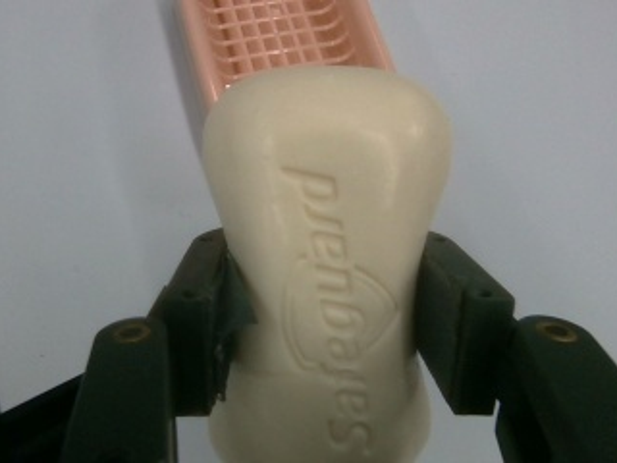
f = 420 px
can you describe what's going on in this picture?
a black two-fingered gripper has a cream-coloured bar of safeguard soap between its fingers. behind the soap is part of a pink plastic tray with a grid pattern, on a plain pale surface.
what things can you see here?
a bar of soap, a pink plastic tray with a grid, and black gripper fingers
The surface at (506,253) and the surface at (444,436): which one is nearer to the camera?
The surface at (444,436).
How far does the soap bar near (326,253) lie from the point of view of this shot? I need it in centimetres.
Around 8.2 cm.
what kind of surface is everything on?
it's a plain, smooth, pale greyish surface.
